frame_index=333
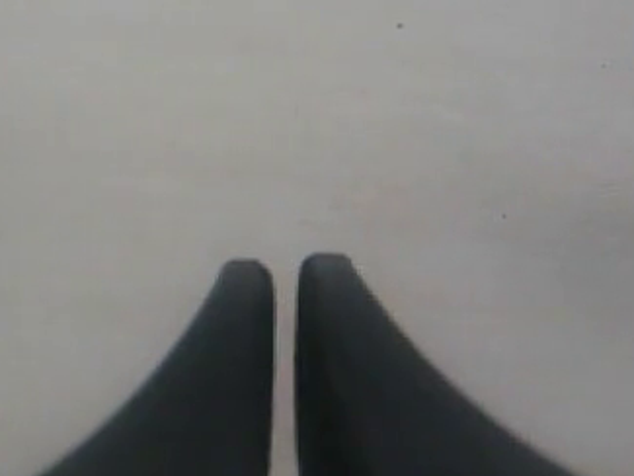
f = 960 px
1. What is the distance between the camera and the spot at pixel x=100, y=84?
45.9 cm or so.
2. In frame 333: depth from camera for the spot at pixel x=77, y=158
41.4 cm from the camera.
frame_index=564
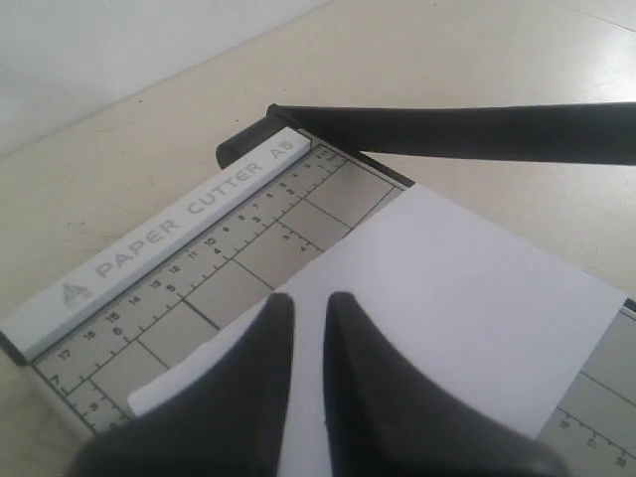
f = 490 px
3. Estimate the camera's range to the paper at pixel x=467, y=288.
The paper at pixel x=467, y=288 sits about 21.3 cm away.
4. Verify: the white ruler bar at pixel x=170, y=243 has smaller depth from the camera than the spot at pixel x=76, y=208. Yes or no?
Yes.
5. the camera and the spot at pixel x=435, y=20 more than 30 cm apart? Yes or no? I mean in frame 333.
Yes.
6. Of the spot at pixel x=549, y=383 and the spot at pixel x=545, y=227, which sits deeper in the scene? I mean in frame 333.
The spot at pixel x=545, y=227.
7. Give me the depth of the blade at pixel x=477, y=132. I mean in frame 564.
The depth is 21.2 cm.
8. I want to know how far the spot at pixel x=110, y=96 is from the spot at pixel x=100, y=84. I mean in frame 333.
About 1.3 cm, straight-line.
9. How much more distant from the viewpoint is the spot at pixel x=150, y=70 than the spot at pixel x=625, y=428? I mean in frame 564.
About 17.9 cm.
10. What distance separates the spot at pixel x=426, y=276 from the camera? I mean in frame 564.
Maybe 21.5 cm.
